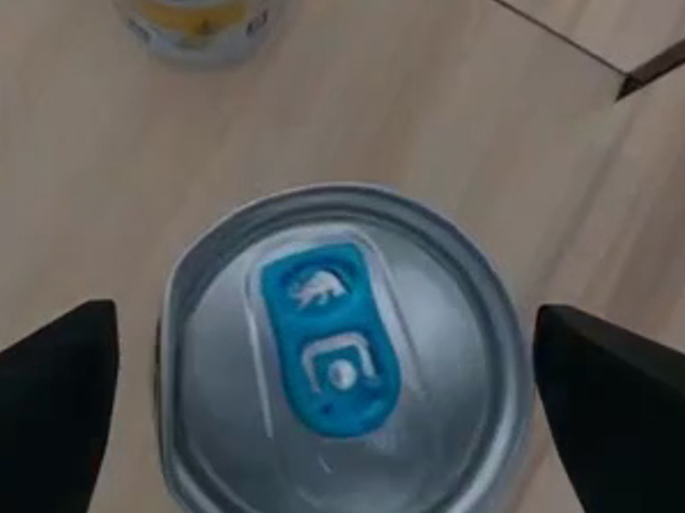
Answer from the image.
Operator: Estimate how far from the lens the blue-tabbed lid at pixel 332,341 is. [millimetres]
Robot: About 97 mm from the camera.
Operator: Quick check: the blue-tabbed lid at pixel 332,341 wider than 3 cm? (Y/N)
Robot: N
